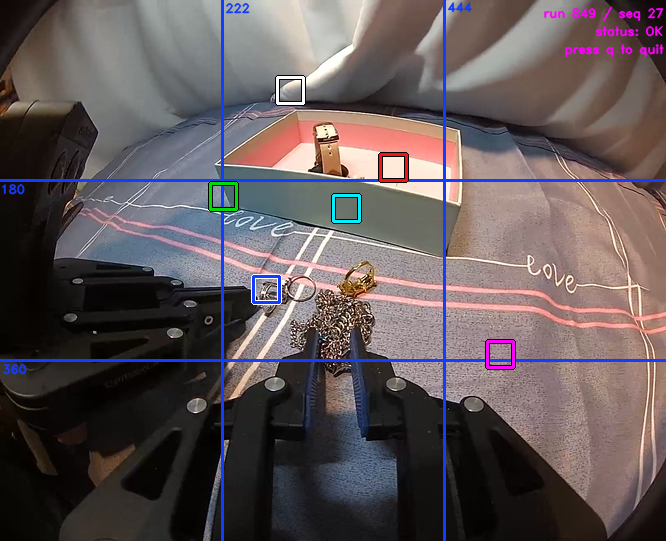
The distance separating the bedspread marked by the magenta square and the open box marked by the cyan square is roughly 13.7 centimeters.
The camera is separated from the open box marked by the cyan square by 17.6 centimeters.
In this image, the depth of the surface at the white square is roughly 38.2 centimeters.
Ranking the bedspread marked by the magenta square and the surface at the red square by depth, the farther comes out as the surface at the red square.
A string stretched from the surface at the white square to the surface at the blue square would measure 40.4 centimeters.
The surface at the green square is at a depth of 23.7 centimeters.
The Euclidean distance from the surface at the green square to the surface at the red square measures 17.8 centimeters.
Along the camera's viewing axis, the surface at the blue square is 16.7 centimeters out.
